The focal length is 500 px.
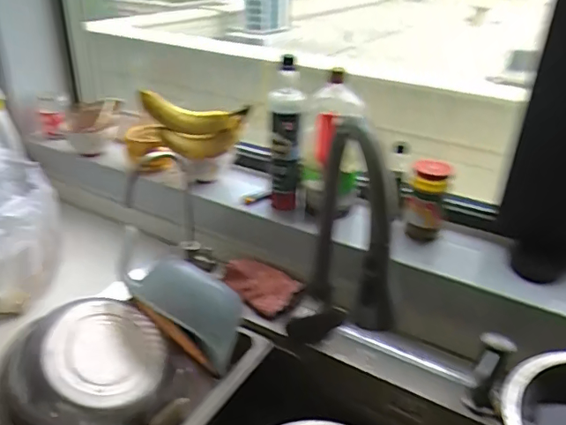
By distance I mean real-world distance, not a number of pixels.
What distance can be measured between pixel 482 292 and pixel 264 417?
372 millimetres

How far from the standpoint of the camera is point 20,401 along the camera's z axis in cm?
66.2

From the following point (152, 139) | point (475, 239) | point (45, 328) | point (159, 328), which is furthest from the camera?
point (152, 139)

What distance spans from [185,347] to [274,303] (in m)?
0.172

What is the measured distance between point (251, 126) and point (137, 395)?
0.587 m

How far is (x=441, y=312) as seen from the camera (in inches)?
29.12

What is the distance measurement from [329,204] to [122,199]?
1.788 feet

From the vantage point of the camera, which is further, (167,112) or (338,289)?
(167,112)

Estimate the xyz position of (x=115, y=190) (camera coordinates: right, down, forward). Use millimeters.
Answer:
(-369, -47, 1089)

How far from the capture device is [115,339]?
0.708 metres

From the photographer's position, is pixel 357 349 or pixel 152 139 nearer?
pixel 357 349

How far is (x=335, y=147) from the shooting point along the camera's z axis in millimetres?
635

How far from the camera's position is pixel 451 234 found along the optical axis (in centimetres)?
84.6

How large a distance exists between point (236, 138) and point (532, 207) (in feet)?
1.786

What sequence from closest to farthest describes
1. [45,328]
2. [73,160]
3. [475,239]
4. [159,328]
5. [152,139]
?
[45,328] < [159,328] < [475,239] < [152,139] < [73,160]

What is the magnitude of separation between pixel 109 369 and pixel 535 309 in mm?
597

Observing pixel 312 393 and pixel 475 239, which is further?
pixel 475 239

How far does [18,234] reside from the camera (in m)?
0.781

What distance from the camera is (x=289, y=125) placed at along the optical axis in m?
0.849

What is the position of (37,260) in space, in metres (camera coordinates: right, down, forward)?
(-0.405, 0.079, 0.818)

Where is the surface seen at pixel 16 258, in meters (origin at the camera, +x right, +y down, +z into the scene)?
(-0.421, 0.073, 0.783)

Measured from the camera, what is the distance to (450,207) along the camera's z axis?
2.701 feet

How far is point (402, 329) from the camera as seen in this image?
0.756 metres
